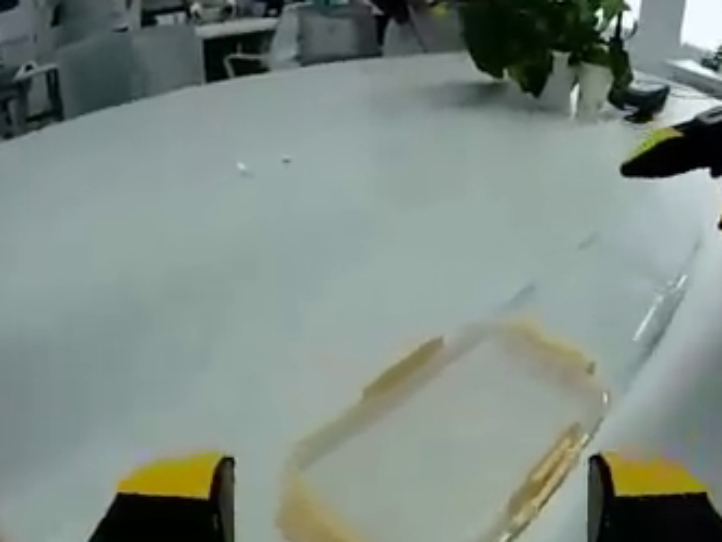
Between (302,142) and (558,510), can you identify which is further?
(302,142)

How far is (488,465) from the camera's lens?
22.1 cm

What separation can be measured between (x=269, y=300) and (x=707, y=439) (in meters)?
0.318

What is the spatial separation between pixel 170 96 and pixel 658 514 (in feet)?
3.597

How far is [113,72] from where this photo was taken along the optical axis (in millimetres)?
1110

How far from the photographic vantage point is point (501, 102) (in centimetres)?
85.4

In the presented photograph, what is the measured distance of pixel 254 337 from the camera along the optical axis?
309 mm

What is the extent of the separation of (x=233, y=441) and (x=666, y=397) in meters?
0.269

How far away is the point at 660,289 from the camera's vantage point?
34.1cm

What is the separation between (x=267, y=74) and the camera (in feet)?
3.564

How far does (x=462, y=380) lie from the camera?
273 millimetres

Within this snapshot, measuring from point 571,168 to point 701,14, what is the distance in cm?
575.5

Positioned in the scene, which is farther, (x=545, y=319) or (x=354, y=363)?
(x=545, y=319)

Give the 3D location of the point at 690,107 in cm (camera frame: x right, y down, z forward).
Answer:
(96.5, -48.5, 104.2)

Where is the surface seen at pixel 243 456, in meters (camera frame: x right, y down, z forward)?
(-0.066, 0.099, 0.229)

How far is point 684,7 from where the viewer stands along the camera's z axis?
12.798 ft
